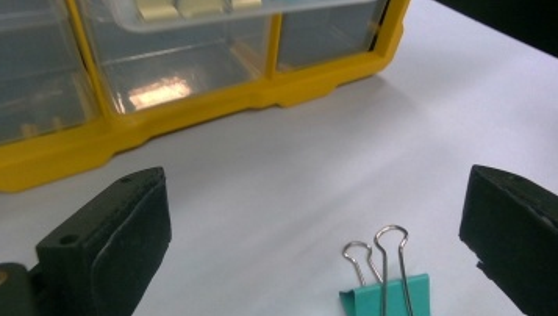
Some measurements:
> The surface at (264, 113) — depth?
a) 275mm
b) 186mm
a
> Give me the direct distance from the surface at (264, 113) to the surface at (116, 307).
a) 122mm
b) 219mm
b
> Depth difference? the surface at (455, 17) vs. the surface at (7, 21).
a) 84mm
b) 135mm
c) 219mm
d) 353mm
d
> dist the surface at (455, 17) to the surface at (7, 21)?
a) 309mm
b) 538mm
b
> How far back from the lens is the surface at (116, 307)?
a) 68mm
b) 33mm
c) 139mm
a
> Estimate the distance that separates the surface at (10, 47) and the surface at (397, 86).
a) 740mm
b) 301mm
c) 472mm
b
